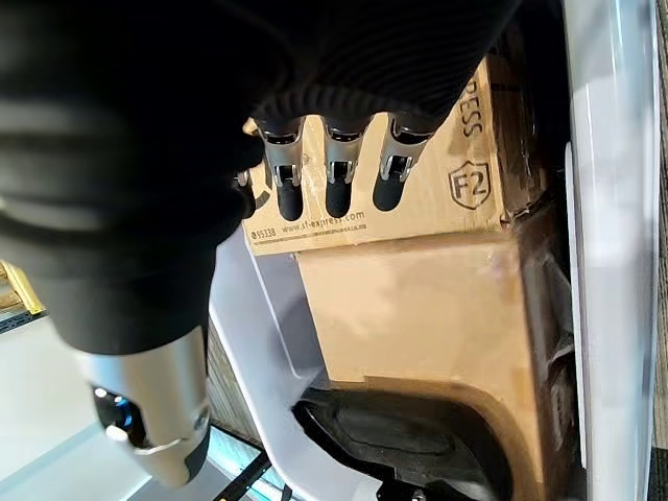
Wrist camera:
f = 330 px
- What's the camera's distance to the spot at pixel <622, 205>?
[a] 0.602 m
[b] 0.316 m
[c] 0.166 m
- c
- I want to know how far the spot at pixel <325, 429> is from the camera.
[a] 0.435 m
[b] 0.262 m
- a
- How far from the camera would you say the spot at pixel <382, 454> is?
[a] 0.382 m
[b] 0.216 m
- a
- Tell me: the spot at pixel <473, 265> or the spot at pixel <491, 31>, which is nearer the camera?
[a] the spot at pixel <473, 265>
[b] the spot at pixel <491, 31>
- b
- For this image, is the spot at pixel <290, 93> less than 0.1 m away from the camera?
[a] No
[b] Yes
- b
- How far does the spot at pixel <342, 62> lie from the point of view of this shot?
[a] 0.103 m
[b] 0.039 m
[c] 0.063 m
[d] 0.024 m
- c
